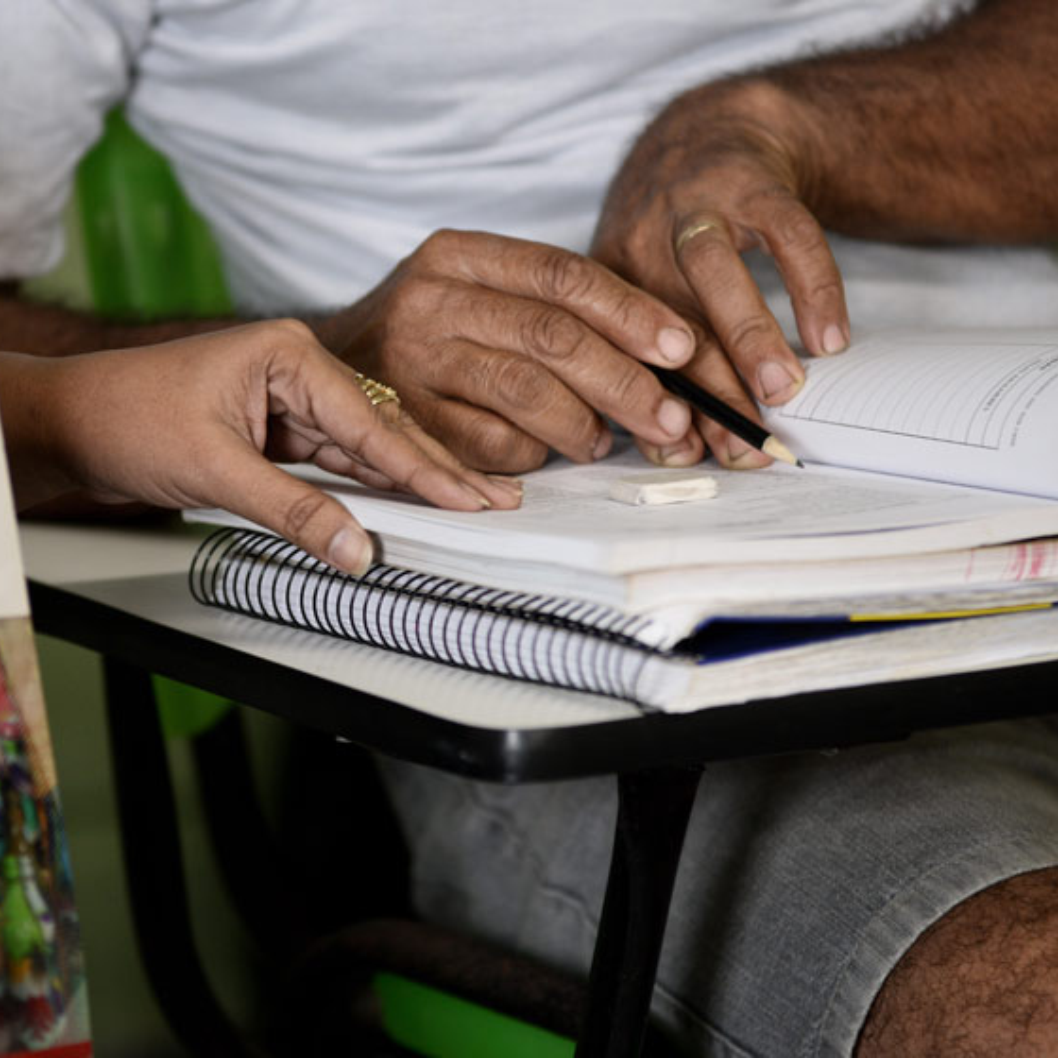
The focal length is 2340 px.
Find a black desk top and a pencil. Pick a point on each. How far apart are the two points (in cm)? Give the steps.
Black desk top: pixel (469, 699), depth ~ 71.0 cm
Pencil: pixel (724, 416), depth ~ 87.2 cm
Gap across the image ~ 14.1 cm
Depth gap = 87.2 - 71.0 = 16.2 cm
Distance = sqrt(gap across the image**2 + depth gap**2) = sqrt(14.1**2 + 16.2**2) = 21.5 cm
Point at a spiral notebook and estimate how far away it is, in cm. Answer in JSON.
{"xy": [665, 650], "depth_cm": 68.5}
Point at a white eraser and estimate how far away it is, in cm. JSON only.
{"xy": [664, 488], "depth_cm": 78.6}
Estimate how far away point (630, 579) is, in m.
0.69
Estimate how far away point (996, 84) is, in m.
1.17
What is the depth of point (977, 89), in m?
1.17
